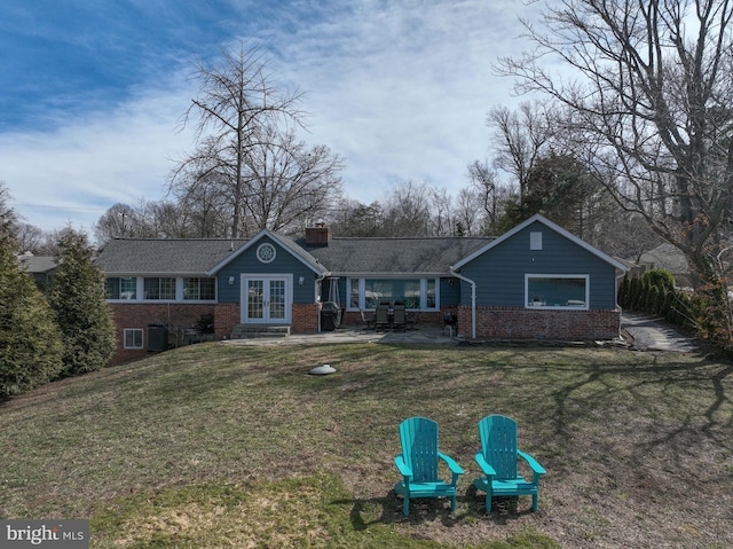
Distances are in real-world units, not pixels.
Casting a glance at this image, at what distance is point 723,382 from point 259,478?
35.6 ft

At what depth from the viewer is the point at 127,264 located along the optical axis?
20.5 meters

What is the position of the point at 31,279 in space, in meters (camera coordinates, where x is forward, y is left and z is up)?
(12.48, 8.91, -0.12)

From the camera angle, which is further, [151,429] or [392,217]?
[392,217]

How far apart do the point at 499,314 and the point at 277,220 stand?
21939 millimetres

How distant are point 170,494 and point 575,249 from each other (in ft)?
49.2

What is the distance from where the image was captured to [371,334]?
17.9 metres

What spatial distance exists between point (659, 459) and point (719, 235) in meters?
12.5

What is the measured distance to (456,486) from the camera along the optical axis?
17.2 ft

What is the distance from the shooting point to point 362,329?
19203 millimetres

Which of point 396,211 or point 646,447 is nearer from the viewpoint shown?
point 646,447

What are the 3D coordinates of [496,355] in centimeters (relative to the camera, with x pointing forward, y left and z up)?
(1358, -376, -235)

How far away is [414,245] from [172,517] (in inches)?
728

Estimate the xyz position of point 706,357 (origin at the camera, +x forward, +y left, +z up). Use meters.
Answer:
(13.50, -9.76, -2.37)

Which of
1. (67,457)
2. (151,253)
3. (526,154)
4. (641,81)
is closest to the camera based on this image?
(67,457)

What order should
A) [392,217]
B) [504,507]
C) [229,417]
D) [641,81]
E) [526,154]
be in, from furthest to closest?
[392,217], [526,154], [641,81], [229,417], [504,507]

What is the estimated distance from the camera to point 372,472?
5891mm

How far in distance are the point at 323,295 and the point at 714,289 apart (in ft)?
45.3

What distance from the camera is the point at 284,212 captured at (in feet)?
116

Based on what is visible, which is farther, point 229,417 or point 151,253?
point 151,253

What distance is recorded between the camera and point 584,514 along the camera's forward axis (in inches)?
197

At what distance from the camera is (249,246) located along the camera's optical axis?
1862 centimetres

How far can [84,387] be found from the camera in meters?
11.7
